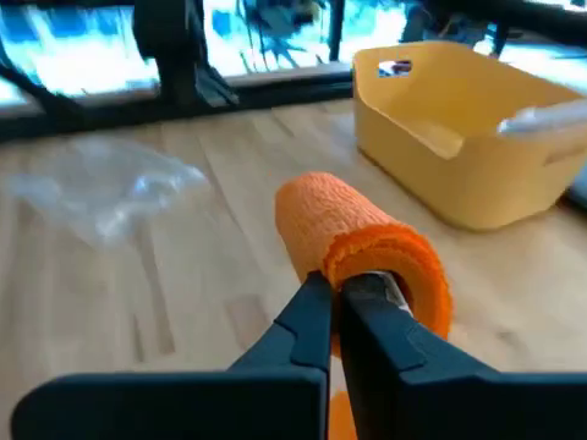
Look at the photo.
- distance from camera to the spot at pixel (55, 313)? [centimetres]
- 31.7 cm.
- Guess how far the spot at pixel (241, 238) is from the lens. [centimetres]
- 39.6 cm.
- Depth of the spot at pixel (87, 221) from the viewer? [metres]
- 0.406 m.
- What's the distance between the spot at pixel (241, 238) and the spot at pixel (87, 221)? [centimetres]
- 16.0 cm.
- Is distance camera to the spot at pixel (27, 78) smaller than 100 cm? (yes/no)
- Yes.
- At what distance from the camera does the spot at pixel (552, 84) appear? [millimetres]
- 443 mm.
